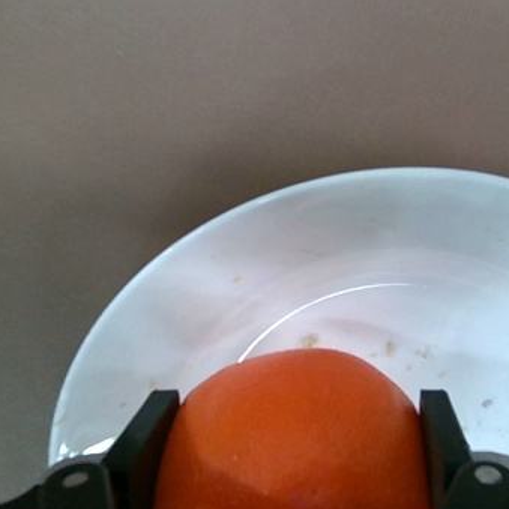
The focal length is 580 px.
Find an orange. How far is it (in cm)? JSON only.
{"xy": [295, 451], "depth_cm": 11.9}
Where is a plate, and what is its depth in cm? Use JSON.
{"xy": [482, 287], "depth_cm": 19.8}
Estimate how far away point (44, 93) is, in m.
0.182
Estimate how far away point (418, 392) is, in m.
0.210
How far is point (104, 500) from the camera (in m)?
0.103
